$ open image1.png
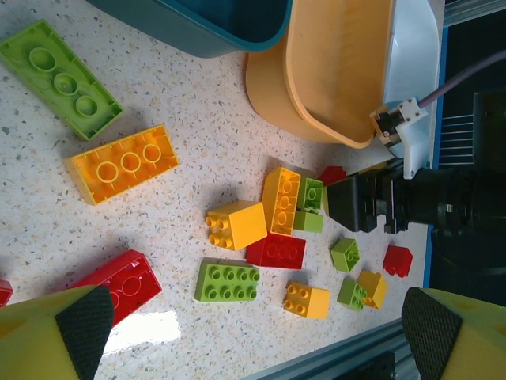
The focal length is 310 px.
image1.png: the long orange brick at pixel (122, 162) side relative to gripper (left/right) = left
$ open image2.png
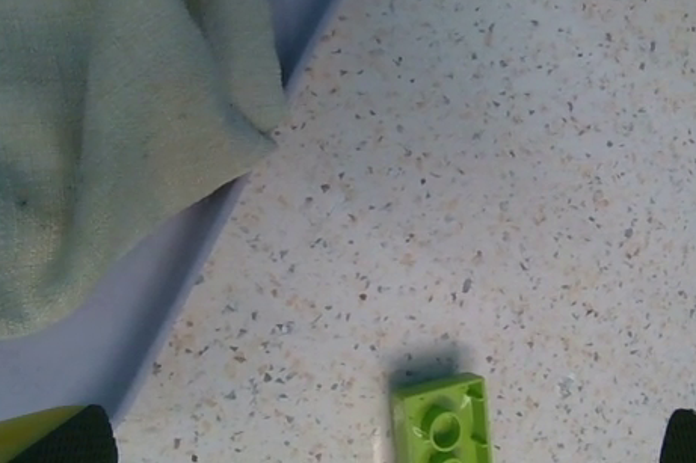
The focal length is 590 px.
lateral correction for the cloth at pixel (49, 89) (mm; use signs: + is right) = -76
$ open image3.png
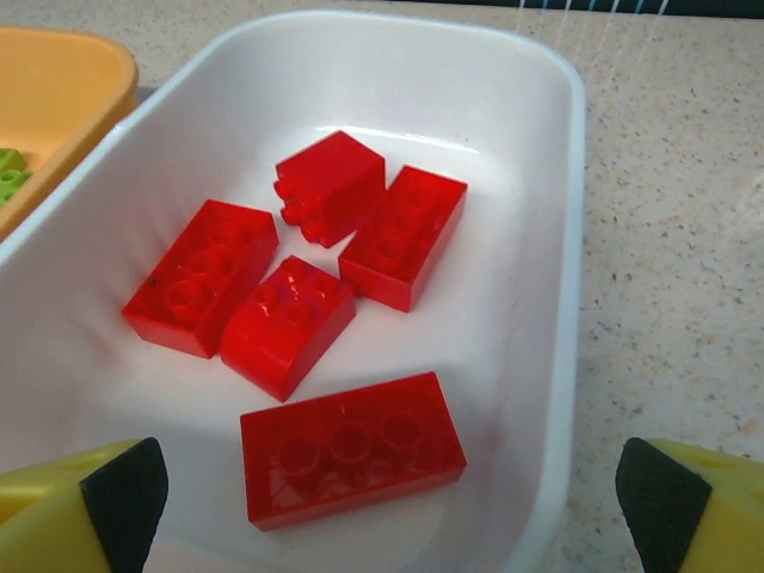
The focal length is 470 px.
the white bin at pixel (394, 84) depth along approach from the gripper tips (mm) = 181
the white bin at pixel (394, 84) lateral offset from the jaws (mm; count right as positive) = 3
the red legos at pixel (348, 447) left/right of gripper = left
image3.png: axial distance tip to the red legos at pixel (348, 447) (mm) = 36
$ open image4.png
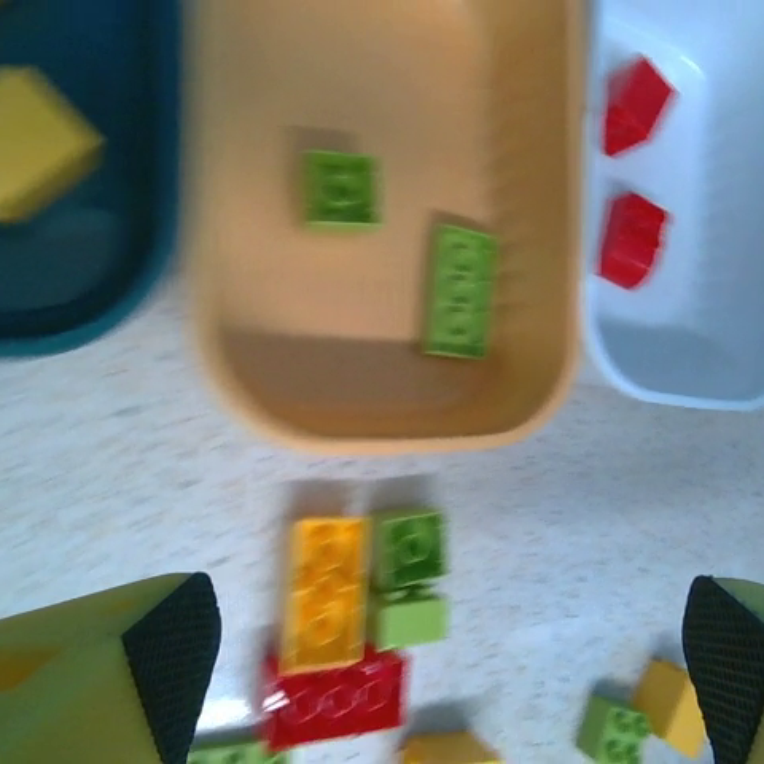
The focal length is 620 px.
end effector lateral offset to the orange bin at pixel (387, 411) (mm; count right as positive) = -31
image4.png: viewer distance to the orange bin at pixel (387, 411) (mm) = 297
